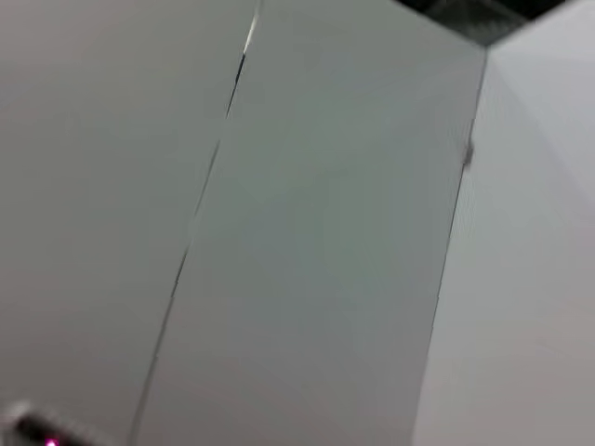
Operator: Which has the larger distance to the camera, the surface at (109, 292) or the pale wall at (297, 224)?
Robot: Probably the pale wall at (297, 224).
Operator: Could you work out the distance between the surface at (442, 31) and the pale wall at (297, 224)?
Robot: 426 mm
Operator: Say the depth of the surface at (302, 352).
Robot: 781 mm from the camera.
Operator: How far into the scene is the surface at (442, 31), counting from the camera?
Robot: I'd say 945 mm.
